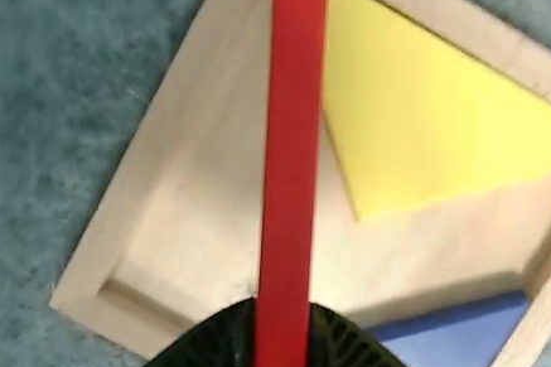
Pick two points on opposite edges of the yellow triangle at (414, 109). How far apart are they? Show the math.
True size: about 4.7 cm
Endpoints: (355, 210), (452, 46)
Size in pixels = sqrt((452 - 355)^2 + (210 - 46)^2) = 191 px
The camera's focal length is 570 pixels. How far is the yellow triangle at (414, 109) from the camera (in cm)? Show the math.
Distance from the camera = focal length * true size / size in pixels = 570 * 4.7 / 191 = 14.0 cm
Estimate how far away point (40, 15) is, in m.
0.15
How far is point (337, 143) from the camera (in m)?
0.14
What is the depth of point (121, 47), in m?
0.15
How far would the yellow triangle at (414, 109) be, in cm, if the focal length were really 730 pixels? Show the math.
Distance from the camera = focal length * true size / size in pixels = 730 * 4.7 / 191 = 18.0 cm
